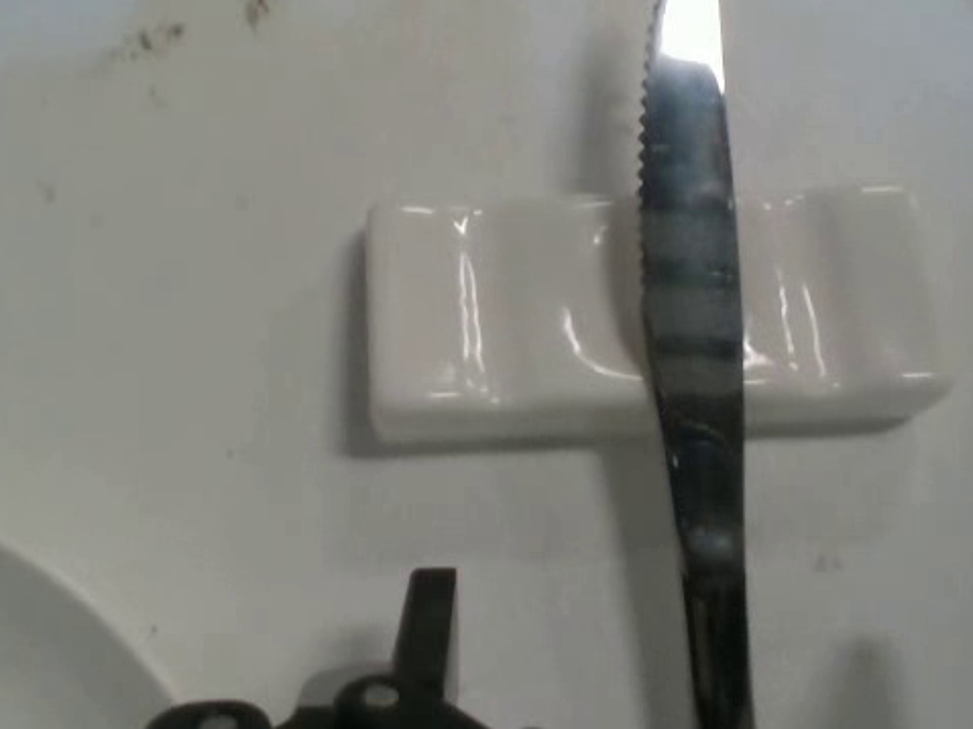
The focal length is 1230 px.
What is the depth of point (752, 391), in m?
0.206
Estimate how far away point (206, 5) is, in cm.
23.4
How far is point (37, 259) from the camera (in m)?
0.220
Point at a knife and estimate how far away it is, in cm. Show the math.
Location: (689, 202)
Edge pixels: (651, 361), (742, 356)
Span in the image = √((742 − 651)² + (361 − 356)²) = 91 px
Physical span ≈ 1.5 cm
Distance = focal length × physical span / span in the image = 1230 × 1.5 / 91 = 20.3 cm
